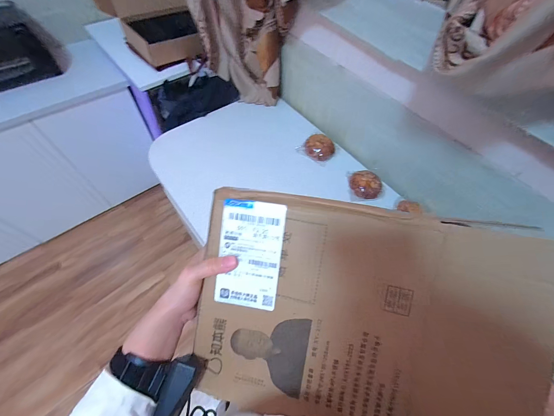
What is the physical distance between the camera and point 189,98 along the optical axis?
1.02m

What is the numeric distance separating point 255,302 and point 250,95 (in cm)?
104.1

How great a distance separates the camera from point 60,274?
1.34m

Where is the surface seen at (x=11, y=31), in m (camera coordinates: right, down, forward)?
(-0.969, -0.641, 0.914)

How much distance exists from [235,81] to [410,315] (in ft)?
3.66

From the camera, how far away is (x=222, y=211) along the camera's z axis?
0.31 metres

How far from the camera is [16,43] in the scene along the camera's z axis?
93.5 centimetres

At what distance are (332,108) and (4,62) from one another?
4.059ft

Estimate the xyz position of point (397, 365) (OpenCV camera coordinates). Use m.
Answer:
(0.130, 0.170, 0.271)

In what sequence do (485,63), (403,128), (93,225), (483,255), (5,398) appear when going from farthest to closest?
(93,225) > (5,398) > (403,128) > (485,63) > (483,255)

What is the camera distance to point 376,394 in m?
0.28

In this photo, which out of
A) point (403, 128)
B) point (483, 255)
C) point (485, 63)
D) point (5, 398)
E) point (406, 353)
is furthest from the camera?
point (5, 398)

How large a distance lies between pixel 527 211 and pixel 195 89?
3.706 feet

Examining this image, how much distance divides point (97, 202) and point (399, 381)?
1.66m

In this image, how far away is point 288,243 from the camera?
0.30 meters

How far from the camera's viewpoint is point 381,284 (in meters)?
0.28

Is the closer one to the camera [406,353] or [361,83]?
[406,353]

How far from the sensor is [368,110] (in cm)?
78.3

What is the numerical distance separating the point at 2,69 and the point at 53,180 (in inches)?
19.38

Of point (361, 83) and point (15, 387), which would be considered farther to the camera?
point (15, 387)

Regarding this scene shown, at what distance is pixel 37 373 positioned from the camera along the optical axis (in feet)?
3.48

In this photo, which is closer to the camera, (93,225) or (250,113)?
(250,113)

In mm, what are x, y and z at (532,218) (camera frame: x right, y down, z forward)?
(592, 25, 581)
